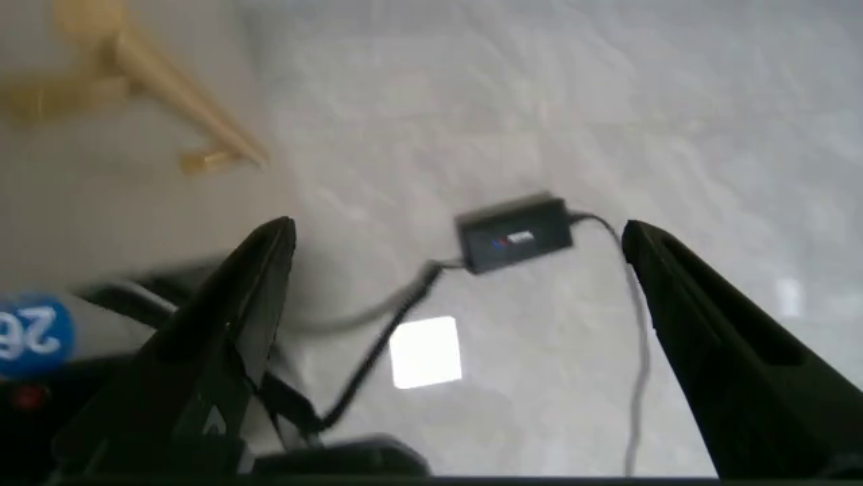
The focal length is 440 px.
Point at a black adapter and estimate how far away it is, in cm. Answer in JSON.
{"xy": [514, 231], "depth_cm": 83.3}
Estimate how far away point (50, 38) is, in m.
0.70
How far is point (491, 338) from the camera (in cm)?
88.3
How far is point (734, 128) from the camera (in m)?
0.99
